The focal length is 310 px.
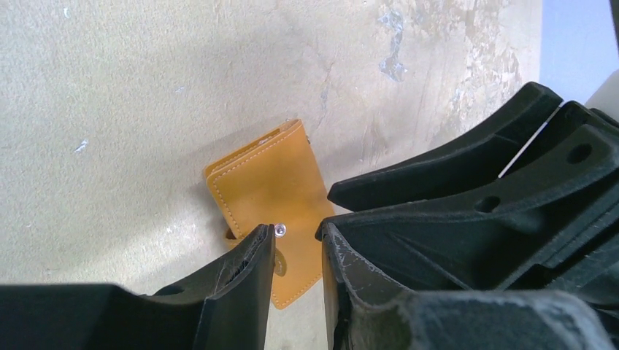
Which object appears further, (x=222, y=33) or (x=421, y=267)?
(x=222, y=33)

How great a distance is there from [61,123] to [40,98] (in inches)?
0.48

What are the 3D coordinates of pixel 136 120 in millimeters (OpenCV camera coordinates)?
(-91, -29, 159)

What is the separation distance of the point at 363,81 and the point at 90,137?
19.0cm

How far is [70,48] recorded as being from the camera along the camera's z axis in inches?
5.50

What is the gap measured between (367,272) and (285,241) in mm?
120

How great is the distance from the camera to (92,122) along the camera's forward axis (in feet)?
0.486

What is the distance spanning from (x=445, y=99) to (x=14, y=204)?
1.138ft

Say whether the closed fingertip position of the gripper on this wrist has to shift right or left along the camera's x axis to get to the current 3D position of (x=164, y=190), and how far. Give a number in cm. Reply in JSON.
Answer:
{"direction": "left", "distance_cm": 7.5}

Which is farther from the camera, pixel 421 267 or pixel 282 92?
pixel 282 92

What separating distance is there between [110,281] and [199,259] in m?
0.047

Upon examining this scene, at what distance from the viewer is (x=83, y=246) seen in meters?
0.153

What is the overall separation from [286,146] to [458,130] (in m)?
0.248

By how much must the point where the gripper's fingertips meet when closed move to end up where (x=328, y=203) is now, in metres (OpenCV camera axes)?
(0.018, -0.007, 0.074)

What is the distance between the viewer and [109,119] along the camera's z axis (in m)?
0.152

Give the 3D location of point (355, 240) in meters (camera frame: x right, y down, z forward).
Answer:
(0.020, 0.031, 0.155)

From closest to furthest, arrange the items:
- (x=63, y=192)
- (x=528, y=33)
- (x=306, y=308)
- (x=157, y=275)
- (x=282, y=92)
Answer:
(x=63, y=192) → (x=157, y=275) → (x=282, y=92) → (x=306, y=308) → (x=528, y=33)

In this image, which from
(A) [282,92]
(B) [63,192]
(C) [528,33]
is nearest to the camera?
(B) [63,192]

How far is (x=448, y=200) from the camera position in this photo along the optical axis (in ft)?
0.439

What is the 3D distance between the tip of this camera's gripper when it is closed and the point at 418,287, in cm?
6.8

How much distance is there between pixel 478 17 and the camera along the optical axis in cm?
34.9

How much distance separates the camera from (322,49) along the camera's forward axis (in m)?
0.225

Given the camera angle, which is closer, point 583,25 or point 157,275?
point 157,275

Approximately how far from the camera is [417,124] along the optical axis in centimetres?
30.7

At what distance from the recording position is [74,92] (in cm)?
14.2

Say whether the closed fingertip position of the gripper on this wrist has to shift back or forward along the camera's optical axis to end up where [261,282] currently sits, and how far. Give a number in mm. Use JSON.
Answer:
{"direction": "back", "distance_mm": 37}

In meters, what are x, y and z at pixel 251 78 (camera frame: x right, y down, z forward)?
(-0.039, -0.062, 0.195)
